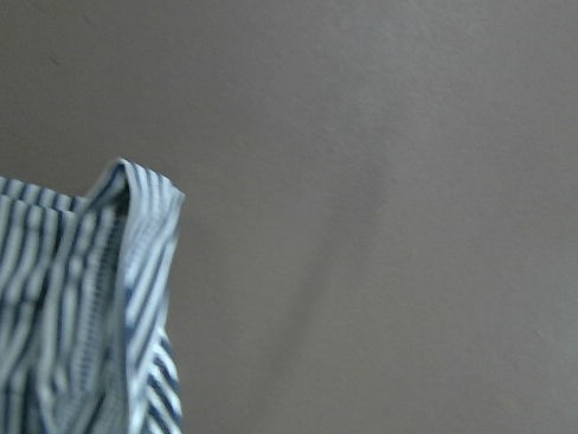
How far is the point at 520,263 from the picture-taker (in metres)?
0.270

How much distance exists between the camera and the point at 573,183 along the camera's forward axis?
10.98 inches

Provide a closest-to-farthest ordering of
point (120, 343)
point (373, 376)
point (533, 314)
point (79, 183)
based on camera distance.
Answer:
point (120, 343)
point (79, 183)
point (373, 376)
point (533, 314)

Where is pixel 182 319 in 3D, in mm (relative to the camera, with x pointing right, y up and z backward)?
(-44, -43, -231)

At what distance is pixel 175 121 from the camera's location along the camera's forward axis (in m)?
0.235

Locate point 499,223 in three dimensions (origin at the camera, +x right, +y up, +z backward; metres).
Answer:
(0.104, -0.003, -0.268)

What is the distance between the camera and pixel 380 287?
0.828ft

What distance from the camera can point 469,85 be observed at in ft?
0.877

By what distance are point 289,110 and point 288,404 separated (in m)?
0.130

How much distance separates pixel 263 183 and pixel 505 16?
0.494 ft

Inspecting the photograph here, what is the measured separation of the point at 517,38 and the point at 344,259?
0.471ft

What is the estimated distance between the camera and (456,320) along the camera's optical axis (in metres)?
0.260

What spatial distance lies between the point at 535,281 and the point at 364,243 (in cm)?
9.5

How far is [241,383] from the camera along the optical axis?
0.235 m

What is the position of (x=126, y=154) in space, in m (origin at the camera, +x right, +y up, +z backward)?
(-0.067, 0.025, -0.230)

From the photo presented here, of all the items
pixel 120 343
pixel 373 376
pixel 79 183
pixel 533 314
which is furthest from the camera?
pixel 533 314

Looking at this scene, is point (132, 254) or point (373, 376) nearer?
point (132, 254)

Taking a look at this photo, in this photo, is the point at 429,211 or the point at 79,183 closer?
the point at 79,183

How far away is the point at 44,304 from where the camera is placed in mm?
207

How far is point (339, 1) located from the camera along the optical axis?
0.832 feet

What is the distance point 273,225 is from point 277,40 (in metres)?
0.082

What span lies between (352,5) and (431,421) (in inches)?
7.82

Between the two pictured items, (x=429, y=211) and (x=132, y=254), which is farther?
(x=429, y=211)
